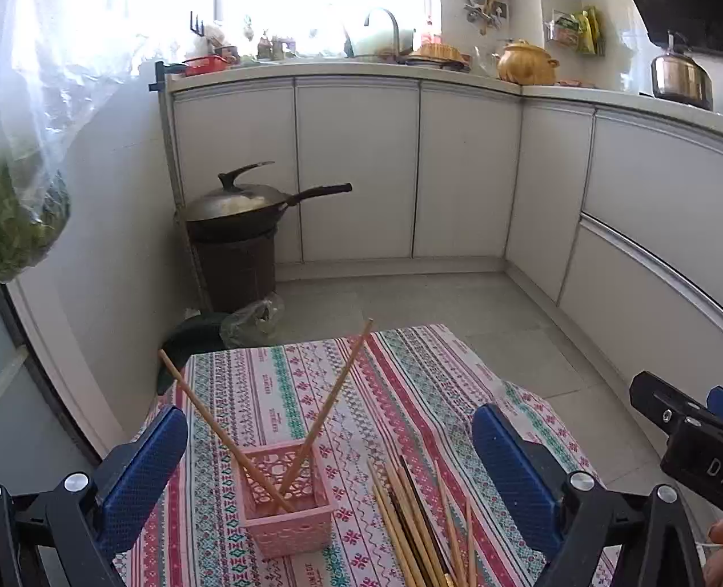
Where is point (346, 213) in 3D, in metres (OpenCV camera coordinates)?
(-0.050, -0.277, 1.197)

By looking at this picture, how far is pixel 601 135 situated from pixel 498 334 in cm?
69.6

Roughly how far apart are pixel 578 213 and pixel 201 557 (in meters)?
1.16

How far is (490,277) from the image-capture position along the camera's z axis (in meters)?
1.40

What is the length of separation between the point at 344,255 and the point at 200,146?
0.64 m

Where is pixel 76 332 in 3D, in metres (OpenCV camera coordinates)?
(-0.492, 0.061, 0.461)

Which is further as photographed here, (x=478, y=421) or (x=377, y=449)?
(x=377, y=449)

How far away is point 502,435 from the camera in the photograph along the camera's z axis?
0.09 meters

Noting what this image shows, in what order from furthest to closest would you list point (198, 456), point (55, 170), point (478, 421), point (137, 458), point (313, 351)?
point (313, 351)
point (198, 456)
point (55, 170)
point (478, 421)
point (137, 458)

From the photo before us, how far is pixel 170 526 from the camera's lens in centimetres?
27.6

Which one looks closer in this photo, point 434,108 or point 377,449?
point 377,449

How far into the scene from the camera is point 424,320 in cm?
113.1

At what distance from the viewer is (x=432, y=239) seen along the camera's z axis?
130.0cm

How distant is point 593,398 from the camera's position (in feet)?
2.62

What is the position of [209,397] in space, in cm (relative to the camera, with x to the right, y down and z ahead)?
(-21.4, 14.8, 45.3)

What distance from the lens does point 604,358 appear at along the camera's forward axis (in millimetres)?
855

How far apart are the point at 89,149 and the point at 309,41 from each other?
4.231ft

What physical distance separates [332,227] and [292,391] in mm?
834

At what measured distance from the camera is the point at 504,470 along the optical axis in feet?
0.28

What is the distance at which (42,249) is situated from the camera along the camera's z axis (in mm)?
159

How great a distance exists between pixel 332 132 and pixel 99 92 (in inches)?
37.27

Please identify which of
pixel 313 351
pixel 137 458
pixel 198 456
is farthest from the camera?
pixel 313 351

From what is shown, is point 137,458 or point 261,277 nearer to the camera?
point 137,458
